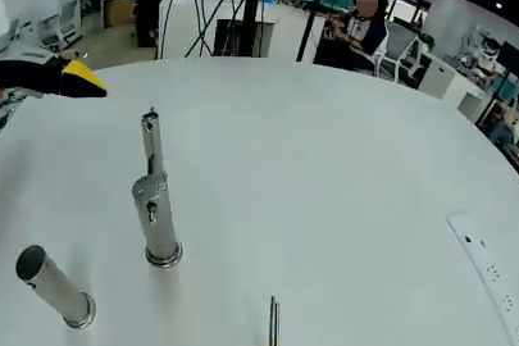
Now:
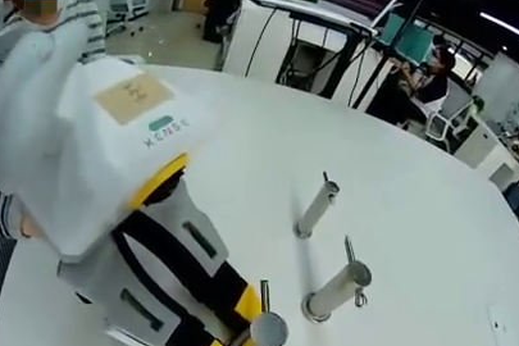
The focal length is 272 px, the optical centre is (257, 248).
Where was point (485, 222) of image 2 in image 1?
[434, 133]
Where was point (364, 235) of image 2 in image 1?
[242, 164]
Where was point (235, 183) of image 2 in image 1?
[98, 156]
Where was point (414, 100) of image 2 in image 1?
[358, 51]
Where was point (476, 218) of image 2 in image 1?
[420, 130]
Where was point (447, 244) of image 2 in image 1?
[375, 156]
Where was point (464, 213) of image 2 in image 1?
[402, 126]
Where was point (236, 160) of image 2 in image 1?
[104, 136]
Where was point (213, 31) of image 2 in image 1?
[147, 36]
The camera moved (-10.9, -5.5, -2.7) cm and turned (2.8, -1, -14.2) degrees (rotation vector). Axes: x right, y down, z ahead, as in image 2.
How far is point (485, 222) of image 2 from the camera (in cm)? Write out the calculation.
Match in image 1: (434, 133)
Lens distortion: too large to triangulate
Estimated depth: about 45.2 cm
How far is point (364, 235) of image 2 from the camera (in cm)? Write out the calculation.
Match in image 1: (242, 164)
Lens distortion: too large to triangulate
Estimated depth: about 28.3 cm
